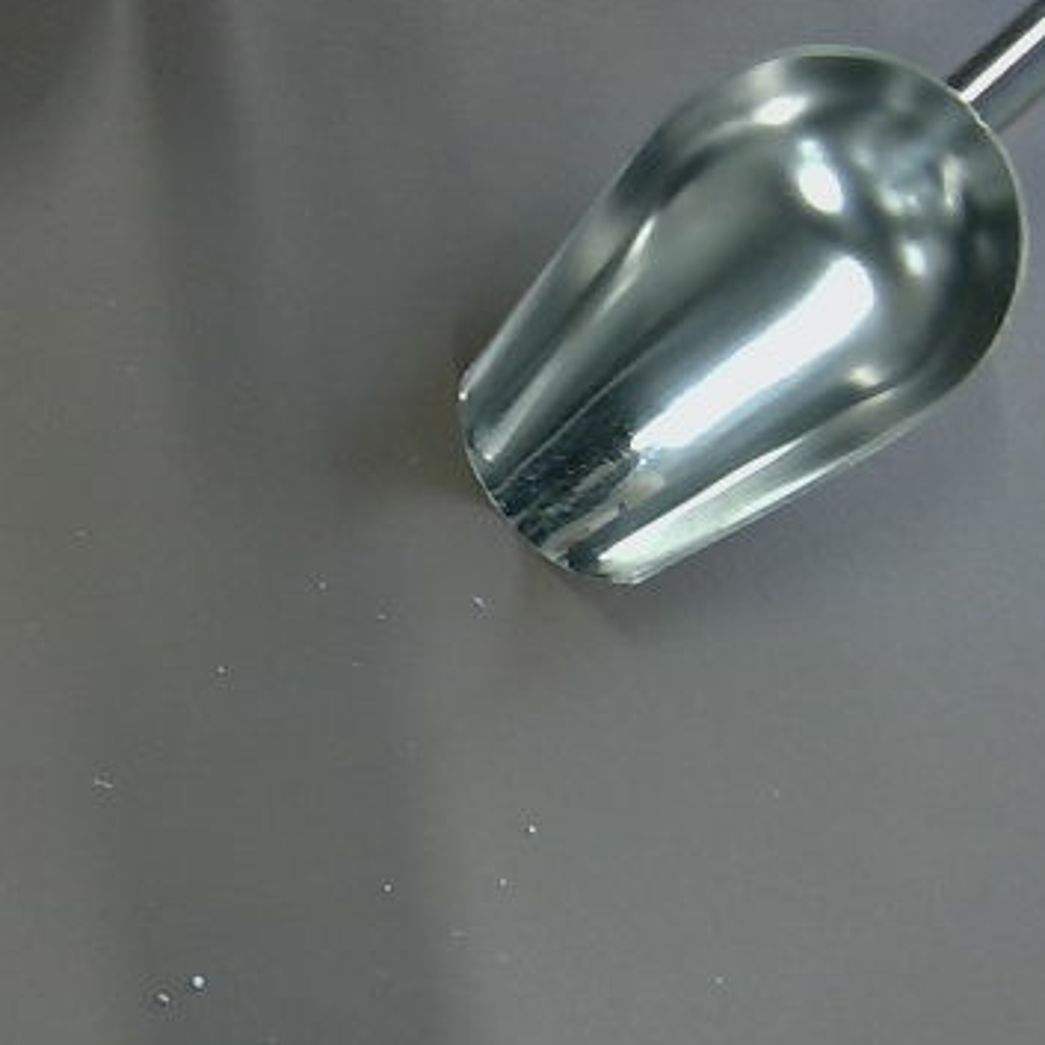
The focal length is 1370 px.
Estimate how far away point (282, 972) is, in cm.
37.5
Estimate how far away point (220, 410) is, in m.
0.389
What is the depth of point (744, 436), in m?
0.343
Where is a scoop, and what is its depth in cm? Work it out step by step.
Position in the image: (797, 264)
Edge pixels: (819, 47), (988, 346)
Apparent span = sqrt((988 - 819)^2 + (346 - 47)^2) = 343 px
Real span ≈ 8.2 cm
Depth = focal length * real span / apparent span = 1370 * 8.2 / 343 = 32.8 cm
